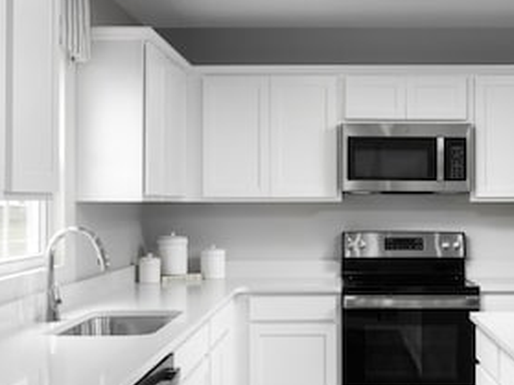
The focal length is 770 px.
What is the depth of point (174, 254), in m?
4.45
